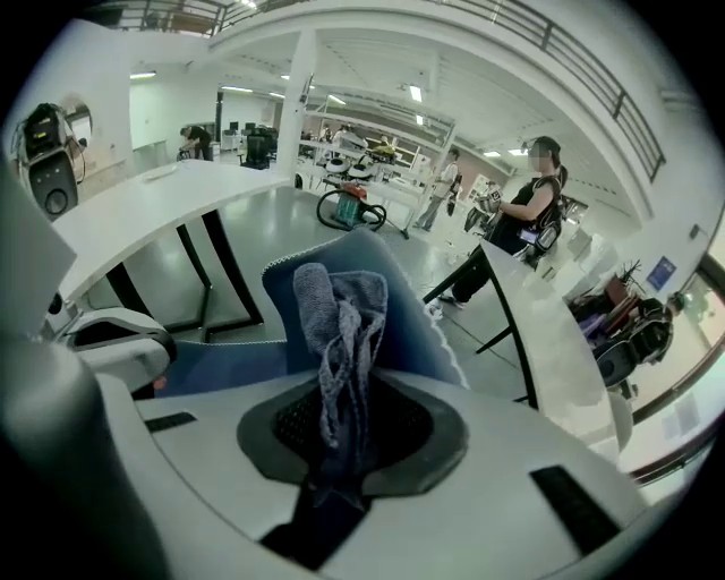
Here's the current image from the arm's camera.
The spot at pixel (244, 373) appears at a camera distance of 14.5 inches.
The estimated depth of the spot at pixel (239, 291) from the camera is 26.4 inches.
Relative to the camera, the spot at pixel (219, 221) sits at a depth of 17.7 inches.
